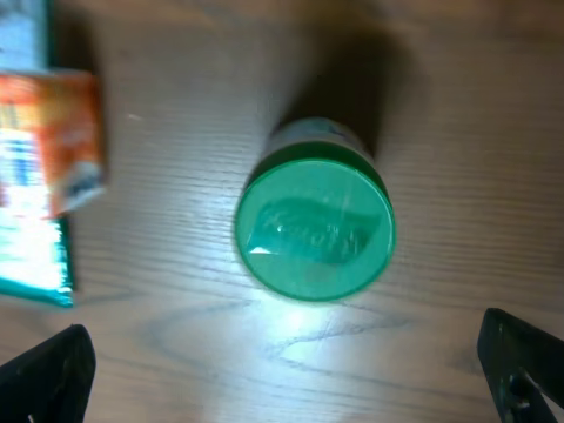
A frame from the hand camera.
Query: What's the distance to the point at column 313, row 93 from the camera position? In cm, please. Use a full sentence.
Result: The point at column 313, row 93 lies at roughly 21.1 cm from the camera.
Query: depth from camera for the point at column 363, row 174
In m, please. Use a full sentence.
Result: The depth of the point at column 363, row 174 is 0.145 m.
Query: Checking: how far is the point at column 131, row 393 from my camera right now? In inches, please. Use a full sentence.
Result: The camera is separated from the point at column 131, row 393 by 12.7 in.
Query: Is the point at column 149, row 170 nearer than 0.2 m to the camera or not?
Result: No.
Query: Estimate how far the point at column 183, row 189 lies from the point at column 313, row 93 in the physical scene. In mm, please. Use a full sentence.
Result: The vector from the point at column 313, row 93 to the point at column 183, row 189 has a length of 100 mm.
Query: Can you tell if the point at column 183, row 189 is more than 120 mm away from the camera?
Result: Yes.
